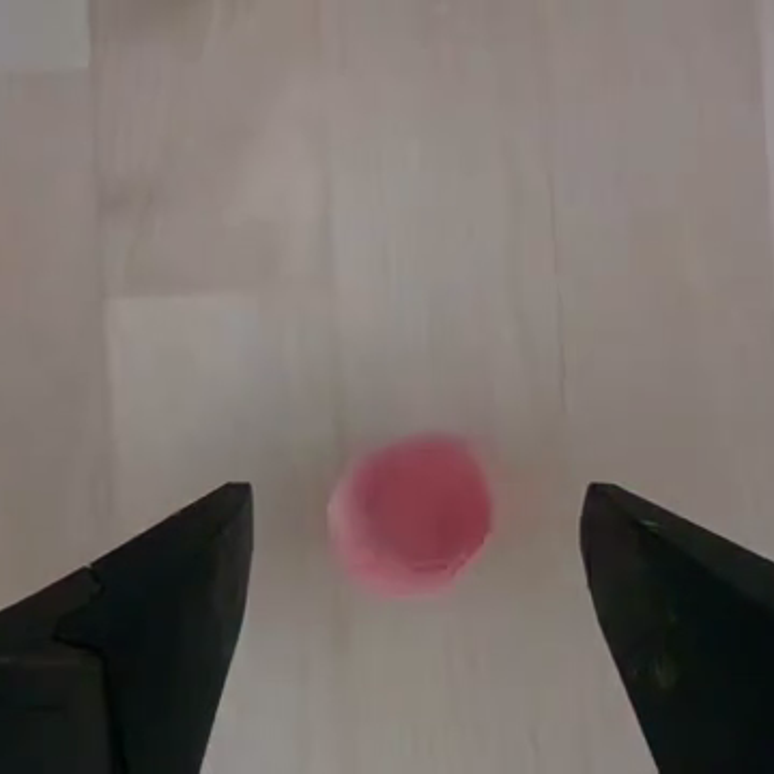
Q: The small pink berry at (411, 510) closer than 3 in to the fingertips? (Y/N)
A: Y
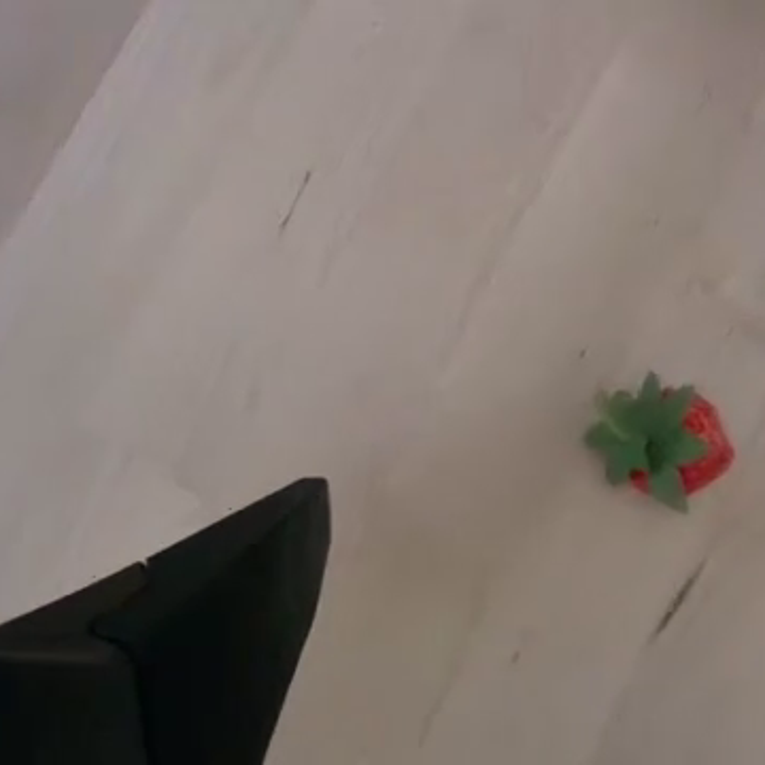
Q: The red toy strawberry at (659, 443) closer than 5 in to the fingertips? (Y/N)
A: Y
